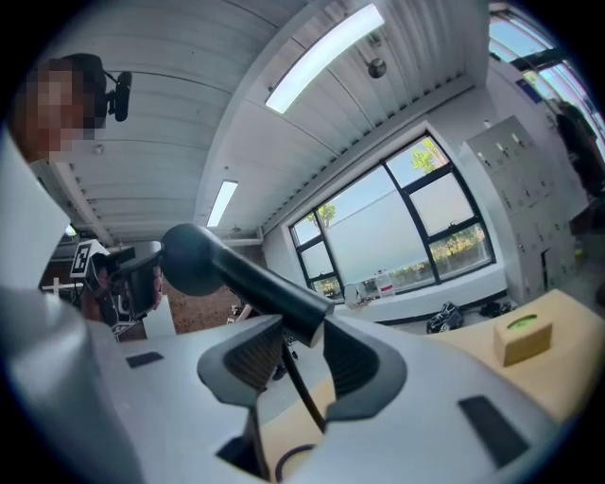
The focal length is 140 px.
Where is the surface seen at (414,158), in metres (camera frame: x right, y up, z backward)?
(1.746, 1.380, -1.712)

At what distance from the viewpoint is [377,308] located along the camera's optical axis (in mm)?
2041

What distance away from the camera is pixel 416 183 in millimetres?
1753

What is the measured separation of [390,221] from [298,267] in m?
2.26

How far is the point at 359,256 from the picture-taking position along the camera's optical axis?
2524 mm

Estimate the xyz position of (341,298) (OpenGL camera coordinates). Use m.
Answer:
(0.788, -1.123, -2.848)

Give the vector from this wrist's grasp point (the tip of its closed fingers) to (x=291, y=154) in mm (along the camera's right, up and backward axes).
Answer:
(-183, 1403, -1792)

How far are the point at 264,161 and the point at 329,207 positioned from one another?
159.8 cm

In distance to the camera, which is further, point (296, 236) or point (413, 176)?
point (296, 236)

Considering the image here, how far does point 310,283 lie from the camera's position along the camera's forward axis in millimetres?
3369

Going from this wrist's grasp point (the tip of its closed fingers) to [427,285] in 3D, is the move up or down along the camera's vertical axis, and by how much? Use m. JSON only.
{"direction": "down", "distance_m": 0.553}

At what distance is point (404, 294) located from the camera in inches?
75.26

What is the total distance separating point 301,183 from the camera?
270.3 centimetres

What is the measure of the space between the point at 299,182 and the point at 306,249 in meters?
1.52

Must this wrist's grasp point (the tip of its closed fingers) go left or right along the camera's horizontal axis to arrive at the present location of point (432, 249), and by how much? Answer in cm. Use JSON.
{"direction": "right", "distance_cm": 187.6}

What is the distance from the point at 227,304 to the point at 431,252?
4.11 m

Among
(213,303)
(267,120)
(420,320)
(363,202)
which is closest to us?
(267,120)

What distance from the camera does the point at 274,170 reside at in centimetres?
211.5

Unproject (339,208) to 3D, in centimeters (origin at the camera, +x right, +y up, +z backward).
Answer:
(71.2, 73.9, -275.6)

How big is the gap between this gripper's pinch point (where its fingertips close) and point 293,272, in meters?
3.34

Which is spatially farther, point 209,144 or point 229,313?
point 229,313

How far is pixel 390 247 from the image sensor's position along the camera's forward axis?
6.973 feet

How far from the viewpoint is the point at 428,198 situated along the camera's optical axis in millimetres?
1657

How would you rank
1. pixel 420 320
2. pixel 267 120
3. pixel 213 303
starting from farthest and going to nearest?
pixel 213 303 → pixel 420 320 → pixel 267 120

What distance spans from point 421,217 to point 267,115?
2.44m

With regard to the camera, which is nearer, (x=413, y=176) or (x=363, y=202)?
(x=413, y=176)

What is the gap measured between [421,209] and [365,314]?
1.91 metres
